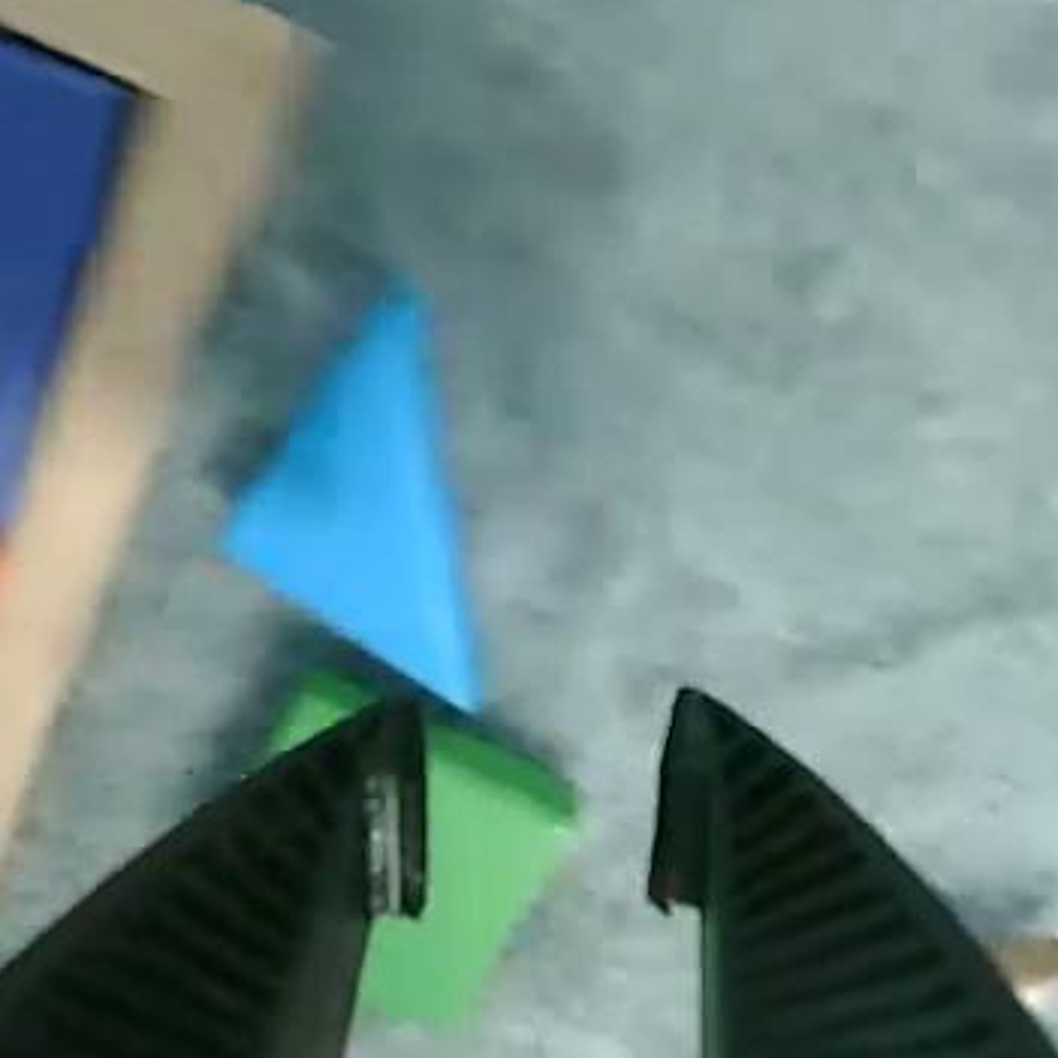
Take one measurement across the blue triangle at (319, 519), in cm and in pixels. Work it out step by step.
Physical span ≈ 2.4 cm
Opposite edges: (224, 534), (451, 499)
Apparent span = √((451 - 224)² + (534 - 499)²) = 230 px
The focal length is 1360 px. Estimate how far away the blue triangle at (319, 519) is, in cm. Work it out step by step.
Distance from the camera = focal length · physical span / apparent span = 1360 · 2.4 / 230 = 14.2 cm
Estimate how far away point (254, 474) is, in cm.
14.9
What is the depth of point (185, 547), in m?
0.153
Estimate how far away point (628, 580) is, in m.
0.153
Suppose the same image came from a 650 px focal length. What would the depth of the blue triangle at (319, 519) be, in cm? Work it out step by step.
Distance from the camera = focal length · physical span / apparent span = 650 · 2.4 / 230 = 6.8 cm
